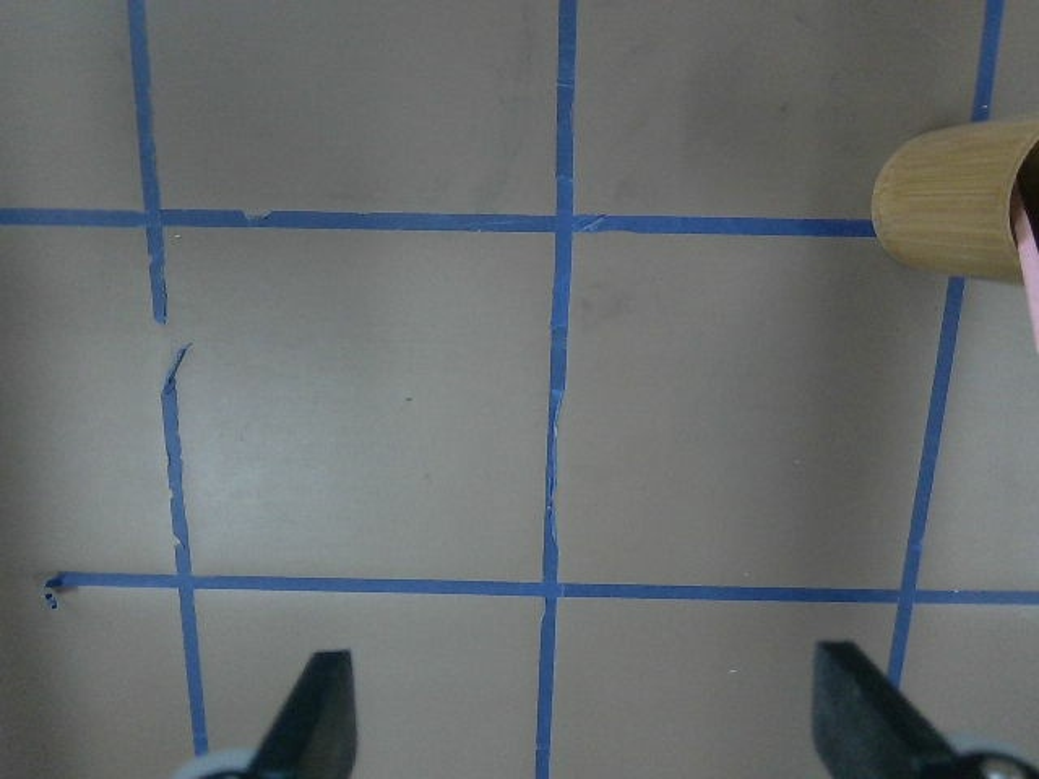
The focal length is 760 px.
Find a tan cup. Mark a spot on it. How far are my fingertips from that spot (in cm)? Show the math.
Where the fingertips would meet: at (578, 661), depth: about 16.0 cm
Tan cup: at (944, 187), depth: about 36.8 cm
Ahead = object depth - fingertip depth = 36.8 - 16.0 = 20.8 cm
Right of the fingertips: about 19.4 cm
Down from the fingertips: about -15.7 cm
Straight-line distance = sqrt(ahead^2 + right^2 + down^2) = sqrt(20.8^2 + 19.4^2 + (-15.7)^2) = 32.5 cm
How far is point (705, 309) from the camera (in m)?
0.46
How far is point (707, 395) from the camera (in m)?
0.47
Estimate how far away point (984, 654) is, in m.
0.51
